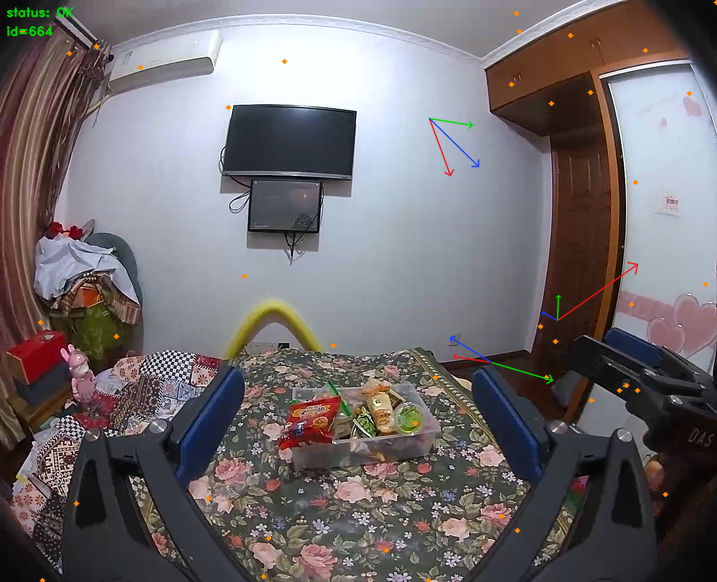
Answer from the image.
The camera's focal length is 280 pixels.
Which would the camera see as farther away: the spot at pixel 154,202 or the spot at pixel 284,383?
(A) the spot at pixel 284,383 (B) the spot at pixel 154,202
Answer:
B
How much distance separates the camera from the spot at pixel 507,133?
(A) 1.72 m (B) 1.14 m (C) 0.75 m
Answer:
A
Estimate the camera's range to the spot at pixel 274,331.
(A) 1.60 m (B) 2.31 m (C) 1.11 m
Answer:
A
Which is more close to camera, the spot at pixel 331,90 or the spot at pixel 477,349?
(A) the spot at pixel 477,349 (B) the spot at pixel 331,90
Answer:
B
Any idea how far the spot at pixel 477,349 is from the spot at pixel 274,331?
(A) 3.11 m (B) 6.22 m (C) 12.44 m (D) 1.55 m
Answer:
D
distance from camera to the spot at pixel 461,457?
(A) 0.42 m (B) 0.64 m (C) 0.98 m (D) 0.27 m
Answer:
A
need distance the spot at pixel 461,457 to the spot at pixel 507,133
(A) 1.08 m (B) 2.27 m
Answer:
B
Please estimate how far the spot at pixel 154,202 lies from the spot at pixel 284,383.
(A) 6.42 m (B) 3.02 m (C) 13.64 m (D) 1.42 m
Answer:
D
